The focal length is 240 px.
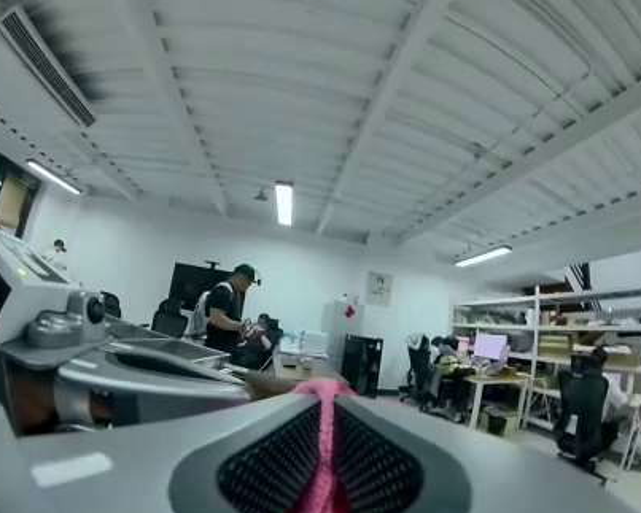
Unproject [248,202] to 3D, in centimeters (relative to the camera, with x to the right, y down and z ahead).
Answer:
(-123.8, -93.7, 402.1)

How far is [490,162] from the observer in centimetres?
243.7

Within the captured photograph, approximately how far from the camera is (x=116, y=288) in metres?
3.591

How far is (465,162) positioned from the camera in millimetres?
2542

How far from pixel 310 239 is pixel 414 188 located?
199.7 cm

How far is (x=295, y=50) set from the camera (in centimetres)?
166.9

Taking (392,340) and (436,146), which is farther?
(392,340)

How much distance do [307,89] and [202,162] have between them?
1749mm

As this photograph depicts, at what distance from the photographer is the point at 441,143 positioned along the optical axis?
237.3 cm

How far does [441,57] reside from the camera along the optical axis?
1.533 metres

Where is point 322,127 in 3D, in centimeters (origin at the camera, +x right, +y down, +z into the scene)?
(1.0, -141.6, 246.0)

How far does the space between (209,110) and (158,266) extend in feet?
9.395

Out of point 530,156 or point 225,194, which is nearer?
point 530,156

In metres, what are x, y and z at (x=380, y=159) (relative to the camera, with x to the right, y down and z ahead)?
(0.730, -1.190, 2.762)

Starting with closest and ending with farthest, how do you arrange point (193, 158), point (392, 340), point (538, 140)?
point (538, 140)
point (193, 158)
point (392, 340)

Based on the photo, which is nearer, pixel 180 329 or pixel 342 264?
pixel 180 329

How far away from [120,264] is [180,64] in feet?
11.920

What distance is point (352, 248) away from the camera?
431.0 centimetres

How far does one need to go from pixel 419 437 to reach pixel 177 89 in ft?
9.742

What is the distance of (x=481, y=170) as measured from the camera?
8.483 feet

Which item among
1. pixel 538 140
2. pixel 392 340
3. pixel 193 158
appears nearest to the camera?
pixel 538 140

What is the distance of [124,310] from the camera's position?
3.529 meters

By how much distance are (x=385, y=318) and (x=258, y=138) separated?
3.345 metres
